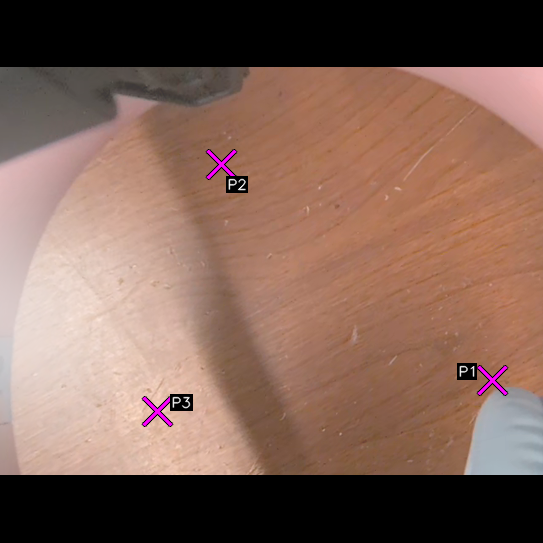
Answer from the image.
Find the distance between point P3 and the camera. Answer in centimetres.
approximately 23 centimeters
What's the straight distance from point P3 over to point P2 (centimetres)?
approximately 9 centimeters
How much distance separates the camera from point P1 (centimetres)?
approximately 20 centimeters
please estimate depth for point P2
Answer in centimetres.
approximately 22 centimeters
